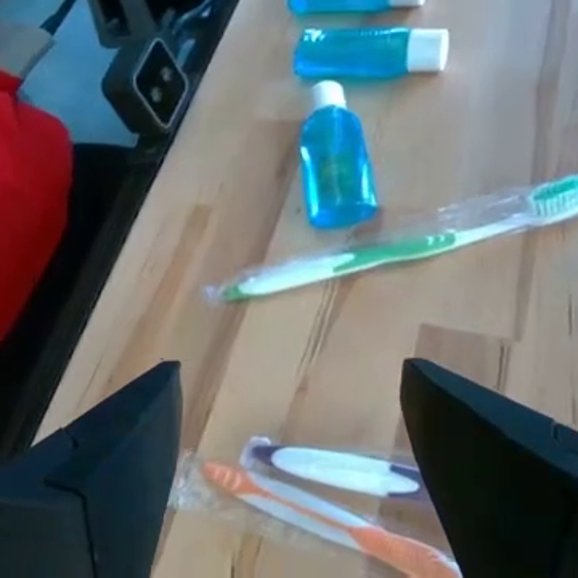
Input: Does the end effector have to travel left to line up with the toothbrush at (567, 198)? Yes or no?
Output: No.
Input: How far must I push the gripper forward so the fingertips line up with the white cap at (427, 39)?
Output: About 23.3 cm.
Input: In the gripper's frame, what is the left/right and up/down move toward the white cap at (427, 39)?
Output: Move the gripper 9.0 cm to the right and 8.5 cm up.
